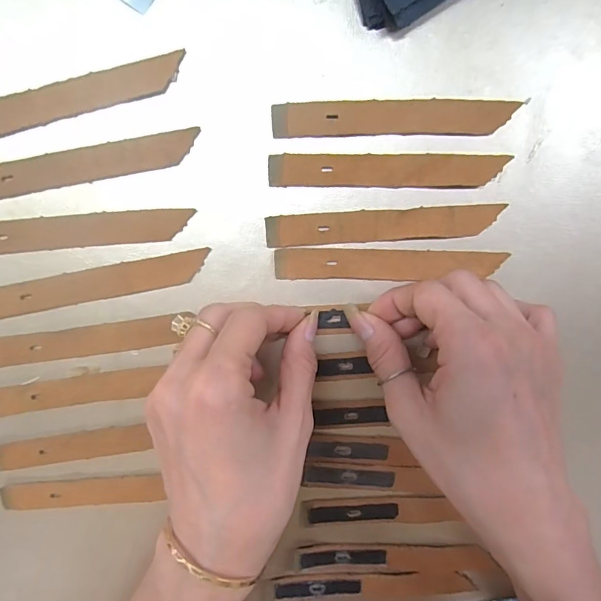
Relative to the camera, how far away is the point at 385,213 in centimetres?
23.1

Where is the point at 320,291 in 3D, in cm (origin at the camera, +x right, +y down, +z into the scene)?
(1.1, -0.5, 23.9)

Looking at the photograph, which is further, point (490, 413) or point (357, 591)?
point (357, 591)

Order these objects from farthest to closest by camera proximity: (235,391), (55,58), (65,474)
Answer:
(65,474) > (55,58) > (235,391)

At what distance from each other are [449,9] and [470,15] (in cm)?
1.1

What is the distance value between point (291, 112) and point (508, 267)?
14.5 centimetres

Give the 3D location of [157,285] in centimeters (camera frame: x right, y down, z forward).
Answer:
(-7.7, -0.8, 23.1)

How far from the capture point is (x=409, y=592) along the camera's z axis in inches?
10.55

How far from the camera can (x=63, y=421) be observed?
0.24m

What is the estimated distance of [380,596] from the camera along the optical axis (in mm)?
268

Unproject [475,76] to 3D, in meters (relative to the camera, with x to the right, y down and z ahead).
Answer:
(0.091, -0.117, 0.223)

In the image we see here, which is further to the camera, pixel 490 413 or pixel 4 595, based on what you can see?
pixel 4 595

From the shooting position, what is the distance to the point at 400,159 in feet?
0.74

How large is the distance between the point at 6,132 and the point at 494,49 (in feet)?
0.82

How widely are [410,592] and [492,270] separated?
0.673ft

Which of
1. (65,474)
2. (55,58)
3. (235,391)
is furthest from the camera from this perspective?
(65,474)

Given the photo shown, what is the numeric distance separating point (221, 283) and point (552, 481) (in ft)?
0.59

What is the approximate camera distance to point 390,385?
0.21 metres

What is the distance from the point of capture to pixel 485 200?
233mm

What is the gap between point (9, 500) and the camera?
9.67 inches

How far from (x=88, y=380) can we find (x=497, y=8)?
0.956 feet

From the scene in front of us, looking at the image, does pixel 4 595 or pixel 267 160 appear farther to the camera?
pixel 4 595

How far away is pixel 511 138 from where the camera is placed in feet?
0.75
